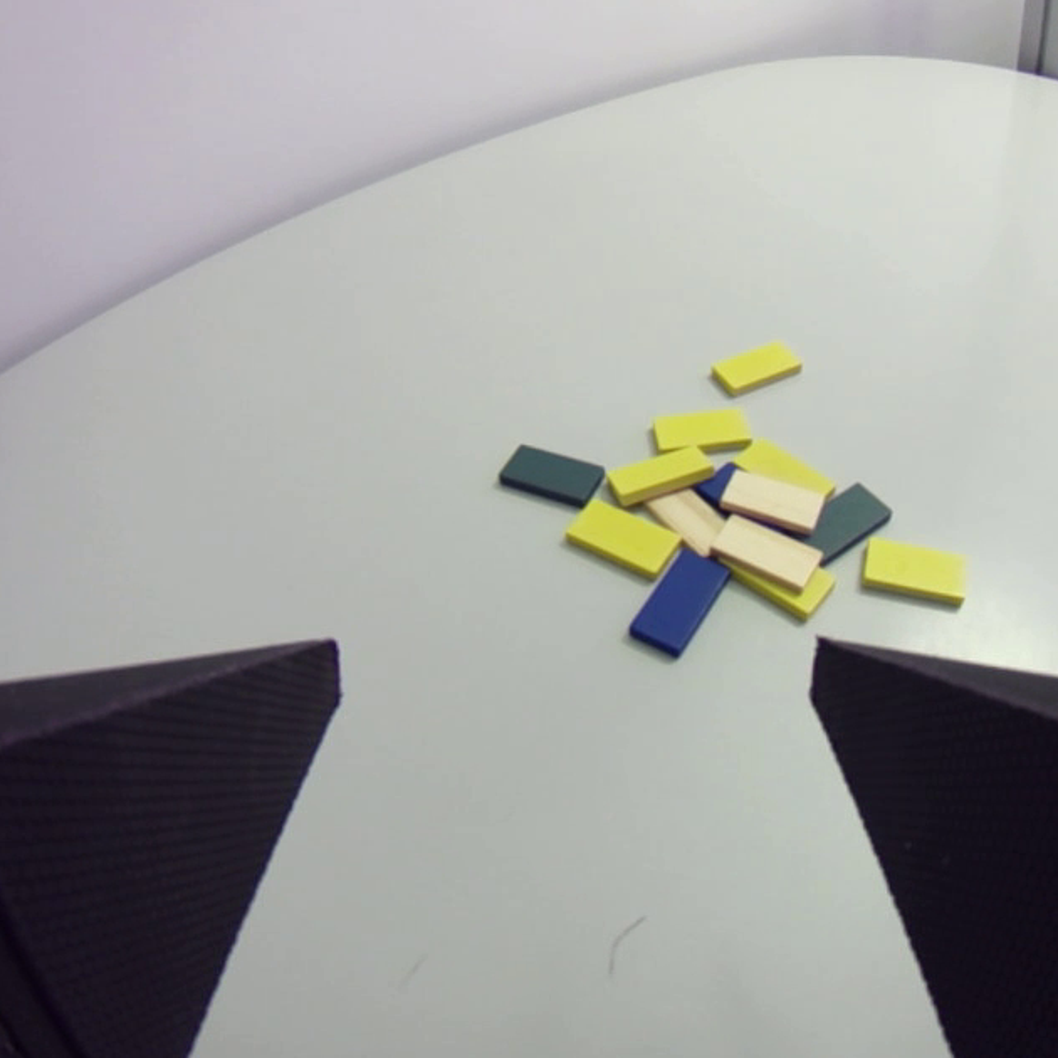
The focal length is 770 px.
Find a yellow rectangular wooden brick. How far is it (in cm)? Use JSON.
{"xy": [665, 472], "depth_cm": 31.8}
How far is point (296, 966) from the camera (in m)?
0.194
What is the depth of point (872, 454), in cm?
32.6
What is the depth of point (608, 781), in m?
0.235
